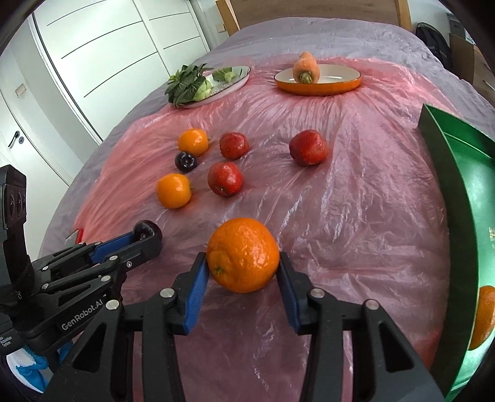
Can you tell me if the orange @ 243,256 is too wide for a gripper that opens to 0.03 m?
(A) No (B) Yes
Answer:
(B)
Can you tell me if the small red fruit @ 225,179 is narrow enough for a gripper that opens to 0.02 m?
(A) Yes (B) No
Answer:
(B)
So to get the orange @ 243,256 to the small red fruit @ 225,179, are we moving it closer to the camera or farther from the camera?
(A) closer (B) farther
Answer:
(B)
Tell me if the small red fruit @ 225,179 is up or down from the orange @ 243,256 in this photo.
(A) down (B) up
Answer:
(B)
